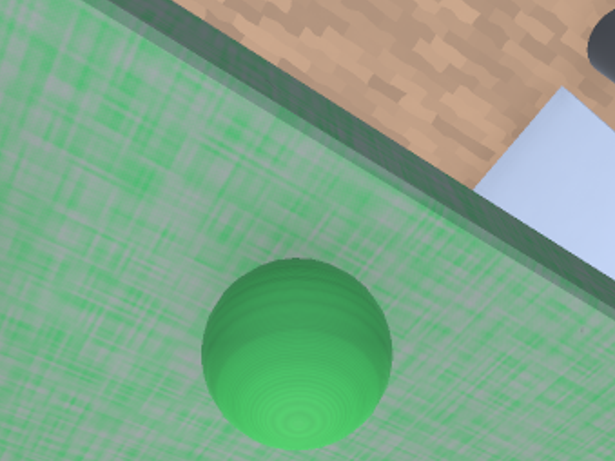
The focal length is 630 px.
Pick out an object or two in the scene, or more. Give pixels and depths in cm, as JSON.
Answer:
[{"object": "ball", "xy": [296, 354], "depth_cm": 11.8}]

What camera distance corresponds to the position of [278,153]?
13.9 centimetres

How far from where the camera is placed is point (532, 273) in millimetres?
156

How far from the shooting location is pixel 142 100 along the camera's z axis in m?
0.132

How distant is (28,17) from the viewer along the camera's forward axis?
0.407 ft

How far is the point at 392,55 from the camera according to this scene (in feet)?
2.909

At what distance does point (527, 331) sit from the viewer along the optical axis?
0.166 meters

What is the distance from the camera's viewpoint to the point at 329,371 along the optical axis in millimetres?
119

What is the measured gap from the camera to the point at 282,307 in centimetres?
12.2
